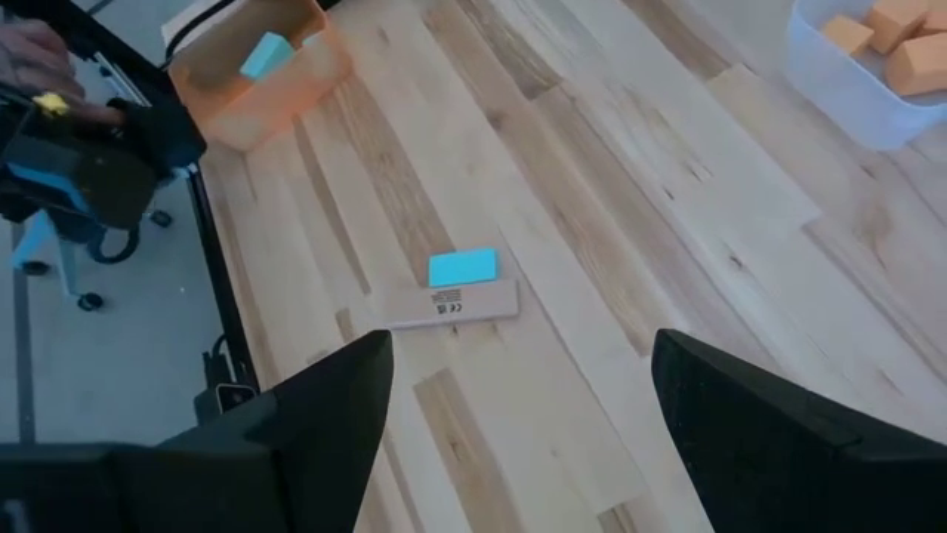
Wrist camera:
Prompt: I need the distance between the fingertips and the light blue block at <465, 267>.
(A) 65.3cm
(B) 31.7cm
(C) 134.2cm
Response: B

Prompt: The tan block at <915, 68> closer than 18cm to the fingertips?
(A) No
(B) Yes
Response: A

